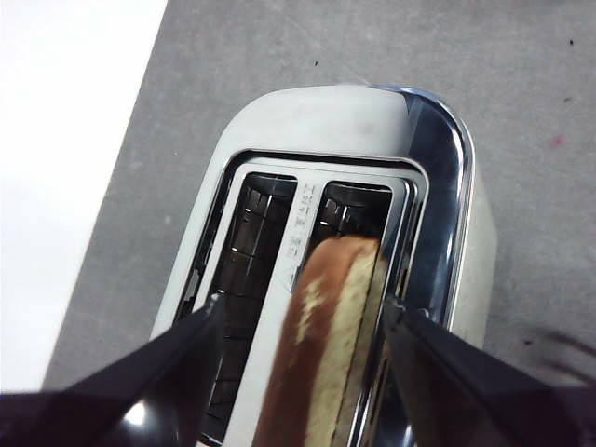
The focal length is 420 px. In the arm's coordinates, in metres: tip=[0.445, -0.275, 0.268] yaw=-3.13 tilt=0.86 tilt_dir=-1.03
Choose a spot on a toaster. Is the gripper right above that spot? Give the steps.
Toaster: at (313, 165)
Where the gripper would land: (333, 316)
Gap right in the picture: about -0.031 m
Gap up in the picture: about 0.089 m
Picture right, in the arm's axes = (cos(yaw), sin(yaw)) = (cos(-3.13), sin(-3.13)) = (-1.000, -0.012)
Picture up, in the arm's axes = (-sin(yaw), cos(yaw)) = (0.012, -1.000)
Move = gap right * picture right + gap up * picture up = -0.031 * (-1.000, -0.012) + 0.089 * (0.012, -1.000) = (0.032, -0.089) m
Goal = tip + move = (0.445, -0.275) + (0.032, -0.089) = (0.477, -0.364) m
Distance to move = sqrt(0.032^2 + (-0.089)^2) = 0.095 m
Lined up (within 0.02 m)? 0.095 >= 0.02, so no
